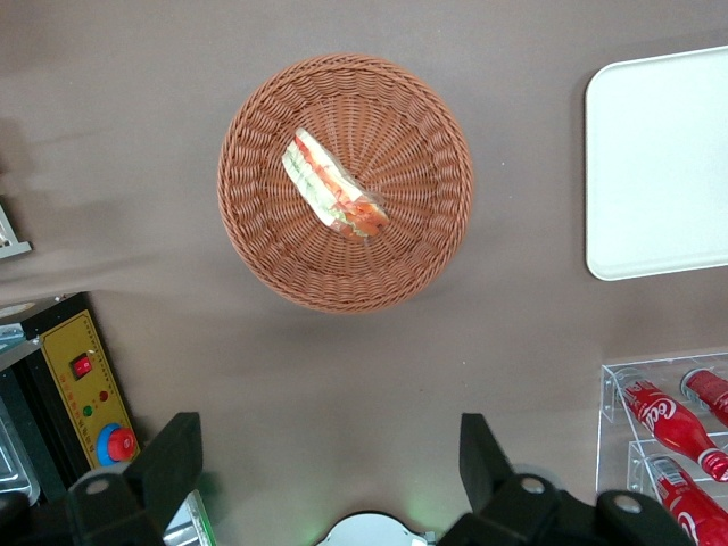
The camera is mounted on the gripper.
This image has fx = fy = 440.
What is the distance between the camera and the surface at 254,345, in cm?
Close to 62.1cm.
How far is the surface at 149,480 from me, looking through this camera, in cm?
Roughly 11.4cm from the viewpoint.
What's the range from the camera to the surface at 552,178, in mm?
Roughly 553mm from the viewpoint.
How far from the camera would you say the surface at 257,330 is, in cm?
61.5cm or so.
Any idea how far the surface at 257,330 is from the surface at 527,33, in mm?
Looks like 503mm.
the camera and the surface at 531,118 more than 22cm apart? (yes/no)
Yes
